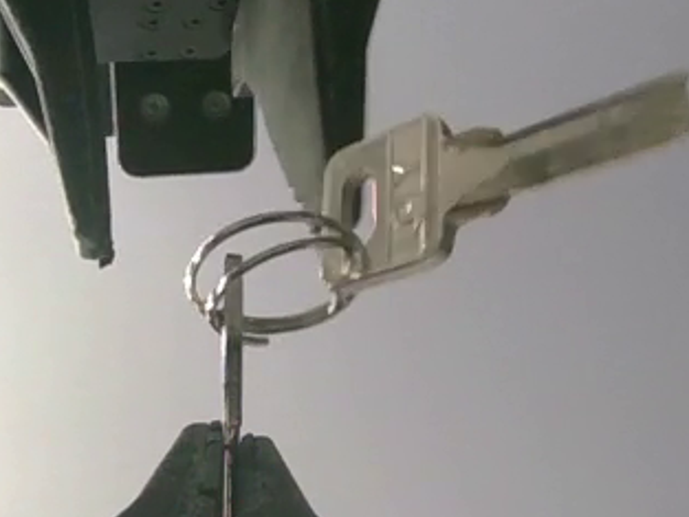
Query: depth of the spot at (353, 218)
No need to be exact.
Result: Around 14 centimeters
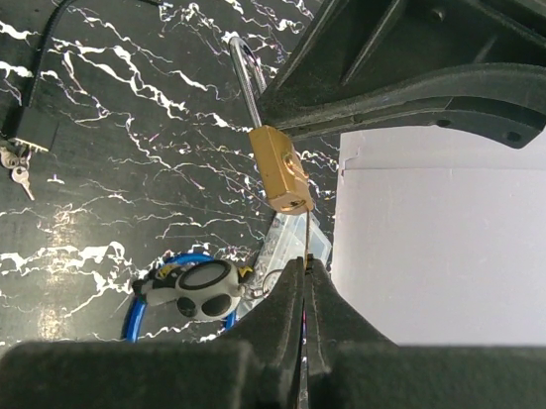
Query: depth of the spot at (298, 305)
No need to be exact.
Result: Around 10 centimeters
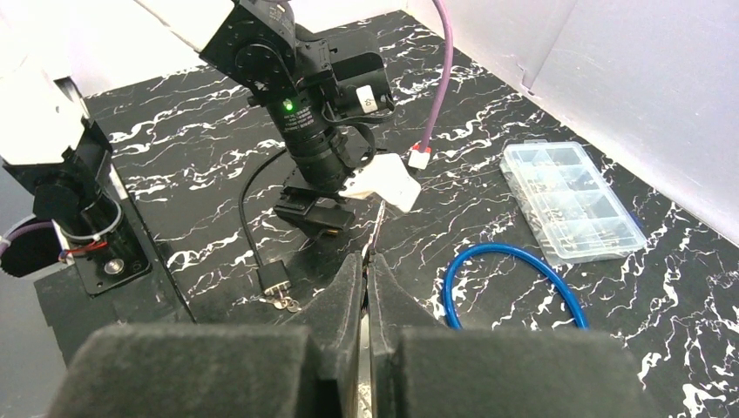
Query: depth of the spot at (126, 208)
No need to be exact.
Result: Around 50 centimeters
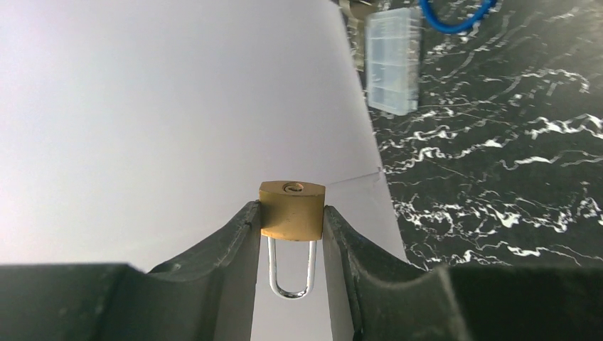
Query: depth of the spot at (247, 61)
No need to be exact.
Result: Around 80 centimeters
